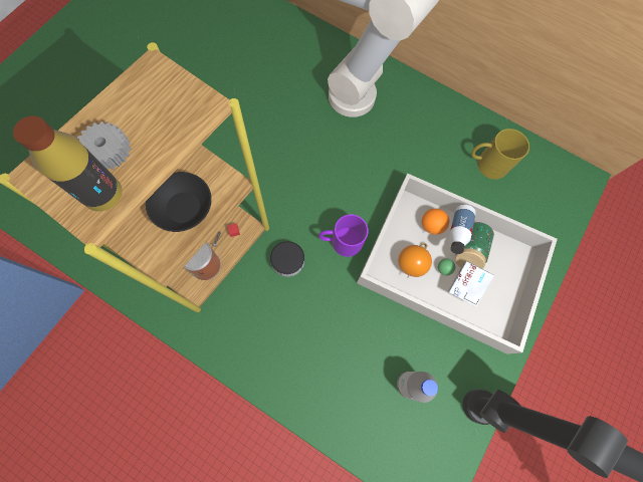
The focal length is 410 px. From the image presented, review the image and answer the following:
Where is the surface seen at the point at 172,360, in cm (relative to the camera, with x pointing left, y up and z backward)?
(61.7, -49.7, -168.5)

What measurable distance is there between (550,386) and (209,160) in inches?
66.14

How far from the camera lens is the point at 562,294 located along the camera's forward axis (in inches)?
72.40

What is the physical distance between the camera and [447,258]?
40.19 inches

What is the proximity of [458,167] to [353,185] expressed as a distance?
0.995 ft

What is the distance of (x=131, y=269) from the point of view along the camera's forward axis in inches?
23.28

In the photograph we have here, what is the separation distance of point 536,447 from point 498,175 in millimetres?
1207

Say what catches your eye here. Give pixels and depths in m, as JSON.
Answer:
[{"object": "gear", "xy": [105, 144], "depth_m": 0.511}, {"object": "bowl", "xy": [179, 202], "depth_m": 0.781}, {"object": "bottle", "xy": [461, 228], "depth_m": 0.954}, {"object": "can", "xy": [287, 258], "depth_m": 1.001}]

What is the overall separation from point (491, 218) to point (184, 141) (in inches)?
31.18

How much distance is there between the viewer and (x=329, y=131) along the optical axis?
45.48 inches

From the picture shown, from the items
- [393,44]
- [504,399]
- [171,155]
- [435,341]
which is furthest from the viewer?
[435,341]

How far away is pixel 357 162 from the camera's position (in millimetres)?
1129

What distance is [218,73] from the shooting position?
1.198 metres

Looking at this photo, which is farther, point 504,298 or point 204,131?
point 504,298

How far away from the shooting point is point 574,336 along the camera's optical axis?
5.852ft

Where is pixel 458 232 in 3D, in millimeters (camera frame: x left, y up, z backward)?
(-320, 20, -950)

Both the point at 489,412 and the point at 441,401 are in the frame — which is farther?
the point at 441,401

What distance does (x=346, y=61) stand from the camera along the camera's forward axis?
1.063 meters
